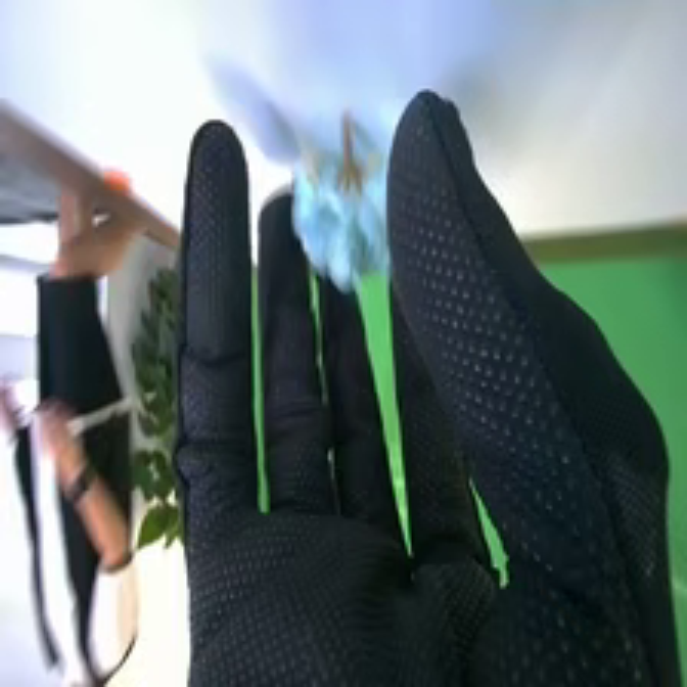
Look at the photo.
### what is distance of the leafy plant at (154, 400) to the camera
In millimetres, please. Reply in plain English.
The range from the camera to the leafy plant at (154, 400) is 2501 mm.

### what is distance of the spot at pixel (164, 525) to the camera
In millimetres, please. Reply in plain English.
The range from the camera to the spot at pixel (164, 525) is 2486 mm.

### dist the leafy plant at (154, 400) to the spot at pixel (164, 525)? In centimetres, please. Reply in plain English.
As the crow flies, the leafy plant at (154, 400) to the spot at pixel (164, 525) is 51.5 cm.

